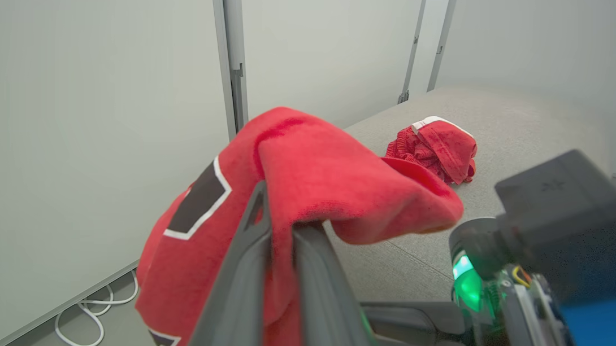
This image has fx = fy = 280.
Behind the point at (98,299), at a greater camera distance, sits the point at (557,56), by 38.3 cm.
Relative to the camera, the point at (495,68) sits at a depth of 118.5 cm.
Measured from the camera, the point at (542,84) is 109.5 cm away.
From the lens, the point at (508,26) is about 109.4 cm away.
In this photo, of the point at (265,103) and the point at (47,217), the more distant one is the point at (265,103).
